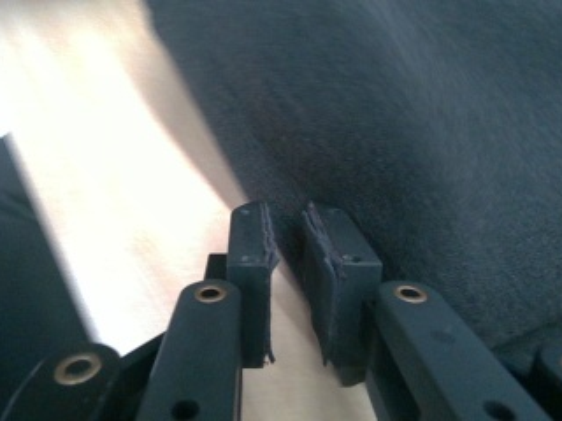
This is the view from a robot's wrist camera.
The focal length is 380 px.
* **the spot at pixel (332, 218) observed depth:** 9.8 cm
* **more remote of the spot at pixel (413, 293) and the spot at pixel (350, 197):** the spot at pixel (350, 197)
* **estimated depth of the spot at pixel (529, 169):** 12.7 cm
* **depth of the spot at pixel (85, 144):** 14.6 cm
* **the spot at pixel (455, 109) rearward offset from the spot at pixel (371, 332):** 6.0 cm
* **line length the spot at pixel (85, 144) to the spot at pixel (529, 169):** 15.8 cm
